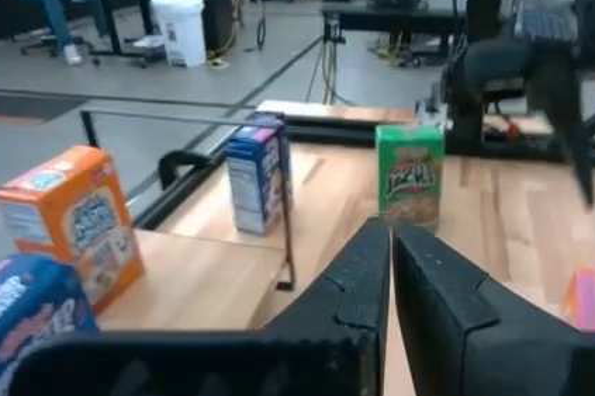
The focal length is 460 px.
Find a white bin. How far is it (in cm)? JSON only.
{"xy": [177, 7], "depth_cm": 391.0}
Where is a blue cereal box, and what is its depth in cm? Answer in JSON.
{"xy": [258, 157], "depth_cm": 49.9}
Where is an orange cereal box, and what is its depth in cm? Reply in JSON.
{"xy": [61, 202], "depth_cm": 32.8}
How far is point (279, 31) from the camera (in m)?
5.080
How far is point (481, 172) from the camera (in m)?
0.668
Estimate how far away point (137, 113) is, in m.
3.179
